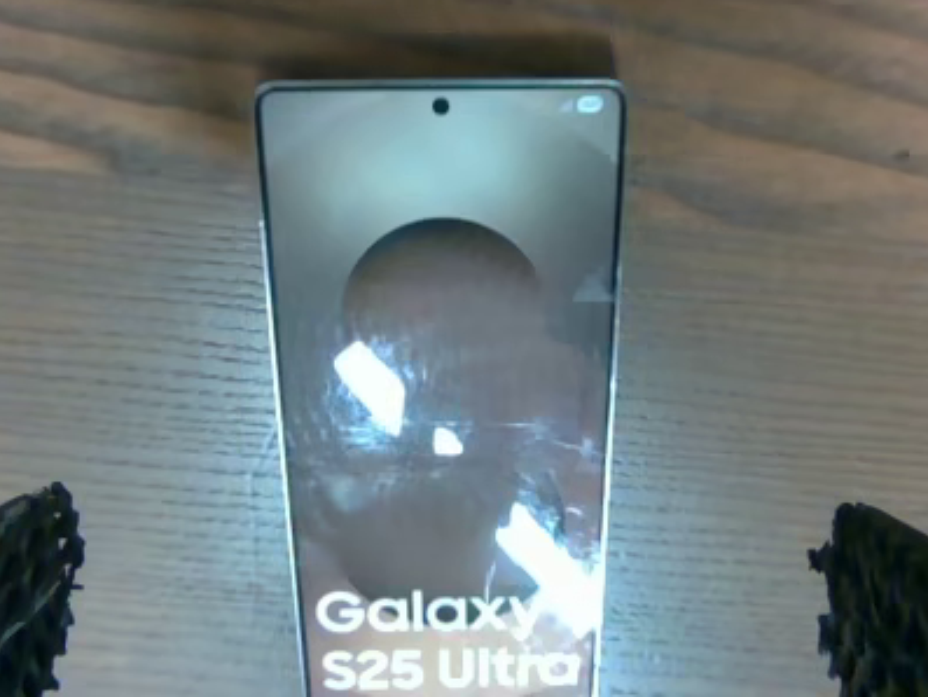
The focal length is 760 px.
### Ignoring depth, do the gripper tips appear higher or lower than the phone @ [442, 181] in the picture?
lower

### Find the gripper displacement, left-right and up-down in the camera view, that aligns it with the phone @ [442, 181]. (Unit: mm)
left 4, then up 20

